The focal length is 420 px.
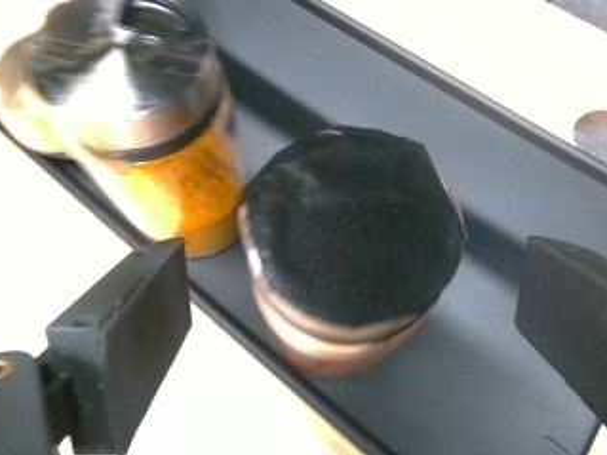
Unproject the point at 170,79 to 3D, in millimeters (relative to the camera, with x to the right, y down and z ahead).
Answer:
(-42, -47, 133)

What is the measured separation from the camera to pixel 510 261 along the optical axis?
0.758 ft

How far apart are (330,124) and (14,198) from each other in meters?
0.201

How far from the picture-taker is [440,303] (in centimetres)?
22.3

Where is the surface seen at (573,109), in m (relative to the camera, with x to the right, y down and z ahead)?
(0.186, -0.081, 0.279)

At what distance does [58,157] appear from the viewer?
0.856 feet

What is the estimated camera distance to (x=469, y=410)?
0.202m

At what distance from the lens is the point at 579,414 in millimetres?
200

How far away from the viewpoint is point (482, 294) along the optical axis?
0.737 ft

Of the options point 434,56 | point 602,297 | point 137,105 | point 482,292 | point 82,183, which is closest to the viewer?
point 602,297

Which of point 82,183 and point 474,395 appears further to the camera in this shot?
point 82,183

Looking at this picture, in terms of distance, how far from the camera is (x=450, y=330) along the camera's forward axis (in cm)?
21.7

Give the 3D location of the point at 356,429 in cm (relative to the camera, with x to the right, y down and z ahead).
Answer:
(2.6, 9.8, 20.0)

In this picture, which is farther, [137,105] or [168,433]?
[168,433]

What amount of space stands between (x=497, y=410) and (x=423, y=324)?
5.4cm

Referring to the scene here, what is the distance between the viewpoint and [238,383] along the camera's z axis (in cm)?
21.3

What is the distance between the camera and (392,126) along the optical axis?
26.9cm

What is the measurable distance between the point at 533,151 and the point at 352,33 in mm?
153

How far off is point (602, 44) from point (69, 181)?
15.26 inches

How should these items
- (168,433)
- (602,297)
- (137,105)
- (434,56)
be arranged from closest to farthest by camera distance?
(602,297) → (137,105) → (168,433) → (434,56)

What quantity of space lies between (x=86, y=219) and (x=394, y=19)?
0.260 metres

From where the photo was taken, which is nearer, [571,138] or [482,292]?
[482,292]

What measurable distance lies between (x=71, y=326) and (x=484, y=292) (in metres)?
0.212
